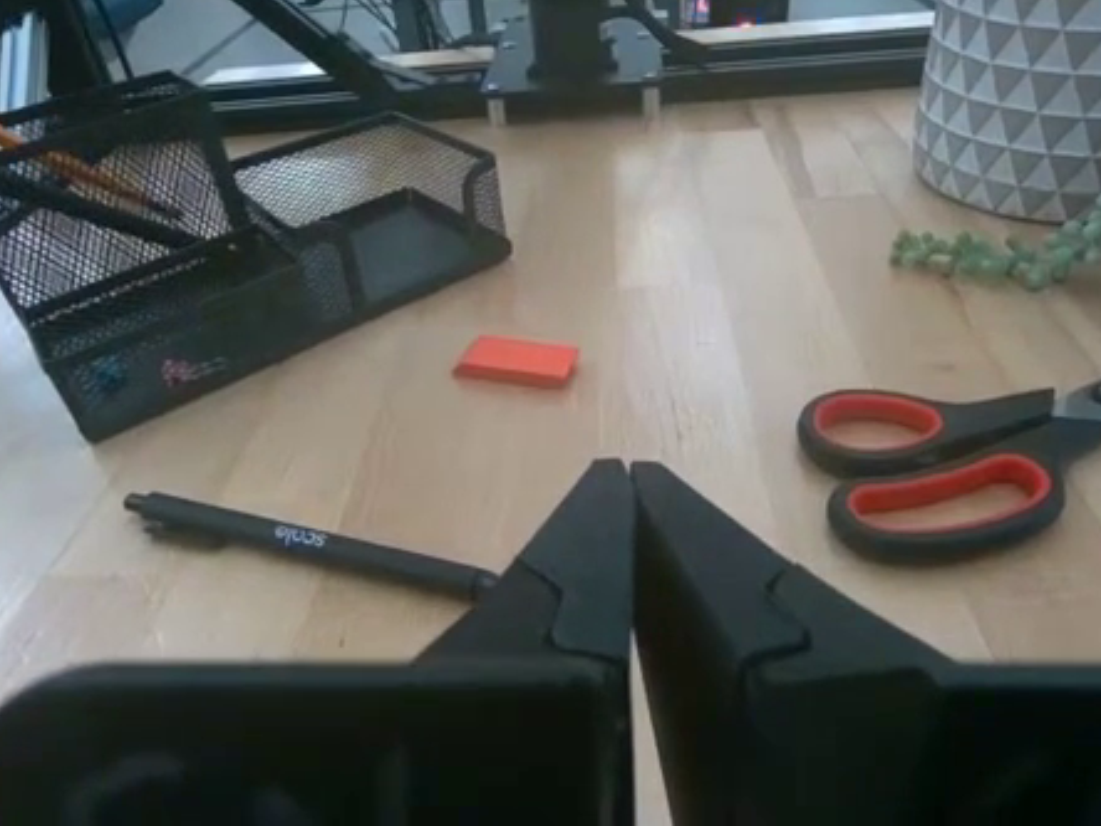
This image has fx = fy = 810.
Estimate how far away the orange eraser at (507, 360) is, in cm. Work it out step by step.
True size ≈ 4.7 cm
Opposite edges: (464, 355), (575, 369)
Size in the image = √((575 - 464)² + (369 - 355)²) = 112 px
Depth = focal length · true size / size in the image = 810 · 4.7 / 112 = 34.0 cm
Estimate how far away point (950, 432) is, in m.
0.261
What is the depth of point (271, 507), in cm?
27.6
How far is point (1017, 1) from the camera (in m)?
0.341
